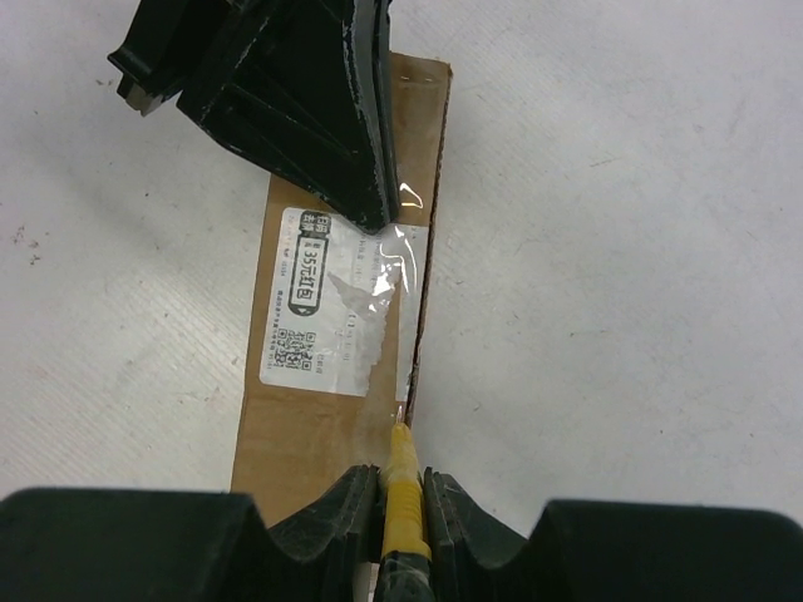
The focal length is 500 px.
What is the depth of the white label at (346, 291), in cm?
20.1
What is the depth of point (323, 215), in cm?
20.0
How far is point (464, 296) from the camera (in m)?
0.28
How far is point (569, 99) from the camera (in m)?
0.28
